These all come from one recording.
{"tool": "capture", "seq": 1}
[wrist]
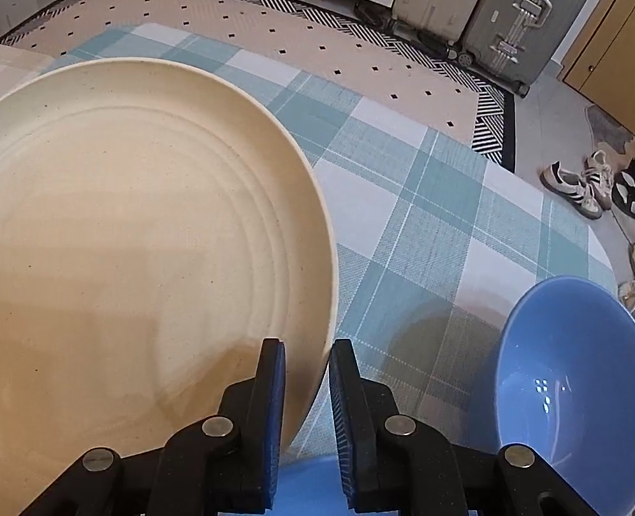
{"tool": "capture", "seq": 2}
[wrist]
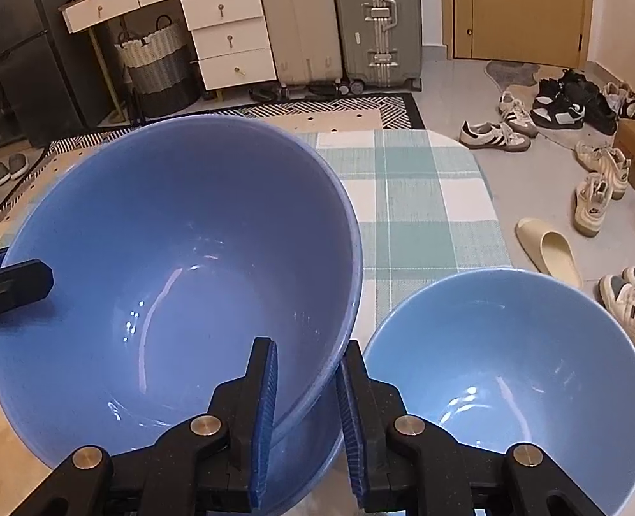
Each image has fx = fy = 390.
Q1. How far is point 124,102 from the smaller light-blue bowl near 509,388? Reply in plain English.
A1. I get 2577 millimeters.

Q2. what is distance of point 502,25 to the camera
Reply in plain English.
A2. 1941 millimeters.

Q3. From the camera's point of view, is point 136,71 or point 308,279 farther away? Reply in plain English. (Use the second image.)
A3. point 136,71

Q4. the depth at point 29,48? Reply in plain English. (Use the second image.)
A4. 1542 millimeters from the camera.

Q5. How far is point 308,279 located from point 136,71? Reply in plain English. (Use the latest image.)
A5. Around 2099 millimeters, point to point.

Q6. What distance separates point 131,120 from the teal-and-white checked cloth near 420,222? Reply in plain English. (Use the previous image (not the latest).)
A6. Straight line: 253 millimeters.

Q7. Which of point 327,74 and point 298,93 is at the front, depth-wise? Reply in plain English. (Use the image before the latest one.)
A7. Point 298,93 is closer.

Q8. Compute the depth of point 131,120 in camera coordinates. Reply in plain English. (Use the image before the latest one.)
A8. I'd estimate 172 millimeters.

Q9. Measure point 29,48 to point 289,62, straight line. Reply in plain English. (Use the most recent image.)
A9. About 1550 millimeters, straight-line.

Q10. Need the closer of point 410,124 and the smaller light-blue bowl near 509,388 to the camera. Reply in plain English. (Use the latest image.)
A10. The smaller light-blue bowl near 509,388 is closer to the camera.

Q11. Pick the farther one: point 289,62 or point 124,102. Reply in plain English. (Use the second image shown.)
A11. That's point 124,102.

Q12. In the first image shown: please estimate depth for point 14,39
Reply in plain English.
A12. Approximately 1116 millimeters.

